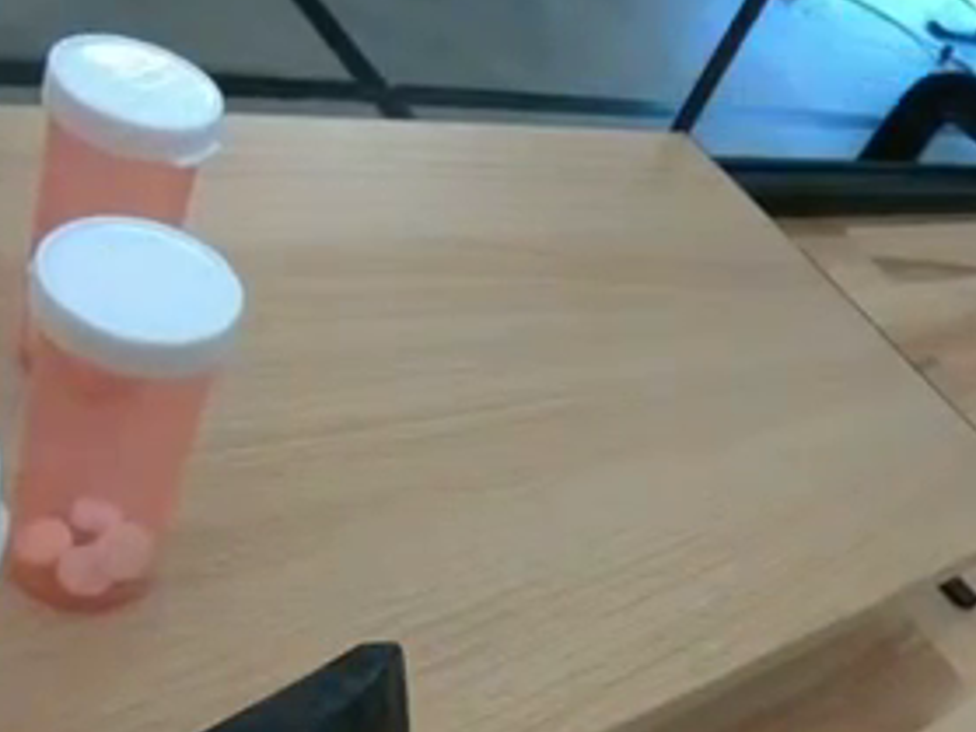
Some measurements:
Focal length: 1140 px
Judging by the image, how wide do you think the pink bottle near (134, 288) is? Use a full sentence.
A gripper closing on the pink bottle near (134, 288) needs an opening of about 2.4 cm.
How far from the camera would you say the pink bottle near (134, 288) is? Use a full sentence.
The distance between the lens and the pink bottle near (134, 288) is 15.1 cm.
